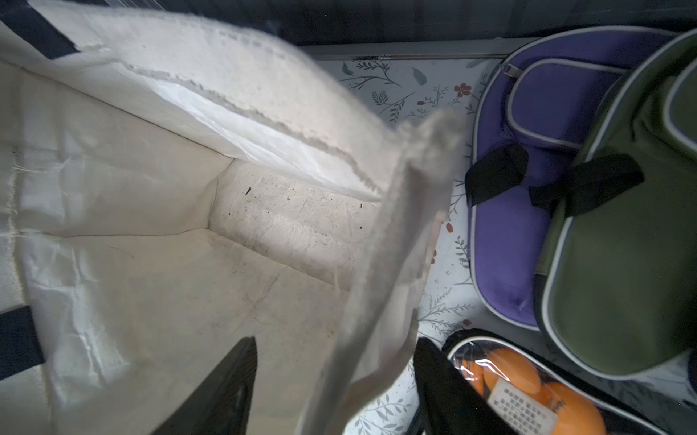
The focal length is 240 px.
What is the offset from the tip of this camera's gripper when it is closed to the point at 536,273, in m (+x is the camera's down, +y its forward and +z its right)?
(-0.003, 0.112, 0.167)

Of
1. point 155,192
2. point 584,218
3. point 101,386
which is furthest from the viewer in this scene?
point 155,192

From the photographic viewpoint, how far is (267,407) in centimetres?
19.2

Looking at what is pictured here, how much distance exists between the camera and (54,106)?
0.619ft

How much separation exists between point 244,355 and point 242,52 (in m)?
0.08

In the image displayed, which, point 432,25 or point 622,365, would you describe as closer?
point 622,365

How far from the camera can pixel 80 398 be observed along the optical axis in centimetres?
16.8

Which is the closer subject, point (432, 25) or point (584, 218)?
point (584, 218)

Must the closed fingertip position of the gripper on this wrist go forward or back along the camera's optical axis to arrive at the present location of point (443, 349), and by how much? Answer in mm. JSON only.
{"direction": "forward", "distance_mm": 133}

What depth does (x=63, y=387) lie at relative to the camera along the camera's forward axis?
167 millimetres

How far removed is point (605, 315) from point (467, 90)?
240mm

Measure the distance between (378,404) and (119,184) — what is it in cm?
32.3

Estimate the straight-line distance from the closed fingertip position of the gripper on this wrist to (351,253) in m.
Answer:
0.20

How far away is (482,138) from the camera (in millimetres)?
263

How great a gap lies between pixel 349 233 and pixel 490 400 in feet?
0.63

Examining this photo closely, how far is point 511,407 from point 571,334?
0.232 feet

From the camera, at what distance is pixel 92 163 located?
211mm

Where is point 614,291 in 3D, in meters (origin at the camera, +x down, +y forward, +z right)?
(0.056, 0.188, 0.213)

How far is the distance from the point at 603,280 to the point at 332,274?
0.778 ft

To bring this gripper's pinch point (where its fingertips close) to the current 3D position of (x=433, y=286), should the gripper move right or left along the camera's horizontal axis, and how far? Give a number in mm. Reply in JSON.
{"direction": "right", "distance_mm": 100}

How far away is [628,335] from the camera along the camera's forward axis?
0.18 meters

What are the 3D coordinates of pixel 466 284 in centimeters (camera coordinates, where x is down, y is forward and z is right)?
(6.8, 25.0, 13.1)

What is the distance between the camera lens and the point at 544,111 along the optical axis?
0.24 meters

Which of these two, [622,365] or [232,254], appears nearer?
[622,365]

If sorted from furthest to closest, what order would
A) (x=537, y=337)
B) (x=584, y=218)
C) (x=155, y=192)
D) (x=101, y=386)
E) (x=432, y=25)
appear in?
1. (x=432, y=25)
2. (x=155, y=192)
3. (x=537, y=337)
4. (x=584, y=218)
5. (x=101, y=386)

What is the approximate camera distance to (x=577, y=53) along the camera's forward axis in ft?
0.78

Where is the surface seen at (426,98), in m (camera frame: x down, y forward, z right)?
(-0.136, 0.306, 0.110)
